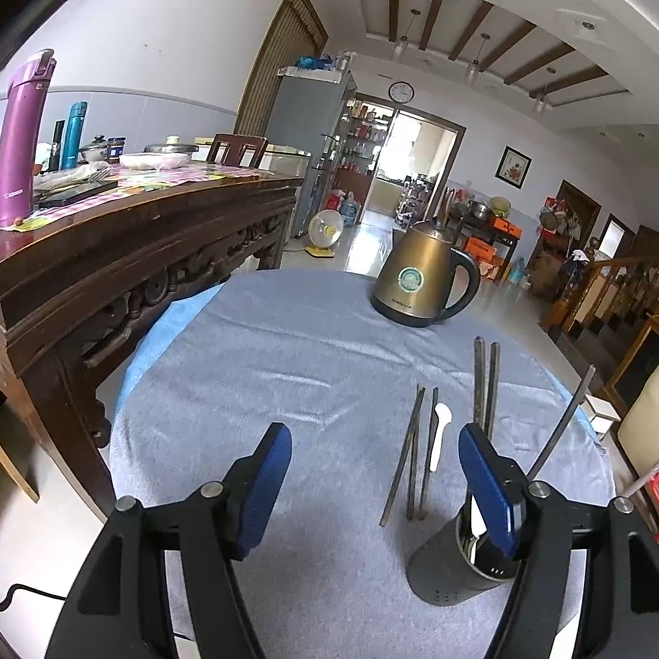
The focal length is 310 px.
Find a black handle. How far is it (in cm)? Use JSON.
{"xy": [462, 259], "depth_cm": 62.4}
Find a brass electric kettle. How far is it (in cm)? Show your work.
Position in the image: (413, 284)
Edge pixels: (384, 315), (457, 249)
Span in the image = √((457 − 384)² + (315 − 249)²) = 98 px
True span ≈ 21.3 cm
Distance = focal length × true span ÷ span in the image = 310 × 21.3 ÷ 98 = 67.4 cm
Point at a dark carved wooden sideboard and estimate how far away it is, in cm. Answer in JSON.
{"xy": [126, 275], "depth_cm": 29.7}
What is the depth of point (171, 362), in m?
0.35
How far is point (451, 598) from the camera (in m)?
0.19
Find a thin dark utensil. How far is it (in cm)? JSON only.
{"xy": [419, 399], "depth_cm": 46.5}
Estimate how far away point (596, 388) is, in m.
2.09
